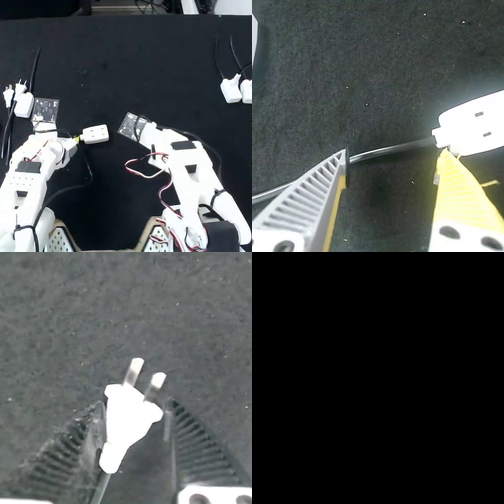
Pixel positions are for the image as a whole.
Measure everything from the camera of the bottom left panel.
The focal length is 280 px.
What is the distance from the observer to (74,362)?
0.114 metres

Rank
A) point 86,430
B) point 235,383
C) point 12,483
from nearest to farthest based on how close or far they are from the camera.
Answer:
point 12,483 → point 86,430 → point 235,383

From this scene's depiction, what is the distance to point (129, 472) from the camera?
0.444 feet

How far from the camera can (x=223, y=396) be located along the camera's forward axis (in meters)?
0.137

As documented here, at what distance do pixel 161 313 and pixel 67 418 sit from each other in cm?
5.9

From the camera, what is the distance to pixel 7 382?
0.110m

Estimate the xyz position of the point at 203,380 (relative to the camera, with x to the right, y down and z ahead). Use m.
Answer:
(0.036, 0.001, 0.132)

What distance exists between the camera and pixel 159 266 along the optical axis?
0.112 m

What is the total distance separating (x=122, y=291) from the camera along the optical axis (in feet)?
0.363

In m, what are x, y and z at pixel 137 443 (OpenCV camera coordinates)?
(0.005, 0.031, 0.132)

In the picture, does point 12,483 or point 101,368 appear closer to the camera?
point 12,483

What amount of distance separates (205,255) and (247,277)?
0.075 feet

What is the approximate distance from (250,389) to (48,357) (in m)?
0.097

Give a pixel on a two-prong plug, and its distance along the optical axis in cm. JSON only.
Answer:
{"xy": [127, 415], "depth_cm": 11.8}

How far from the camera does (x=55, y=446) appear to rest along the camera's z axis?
9.8cm

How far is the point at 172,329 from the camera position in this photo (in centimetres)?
12.1

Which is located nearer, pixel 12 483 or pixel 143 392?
pixel 12 483
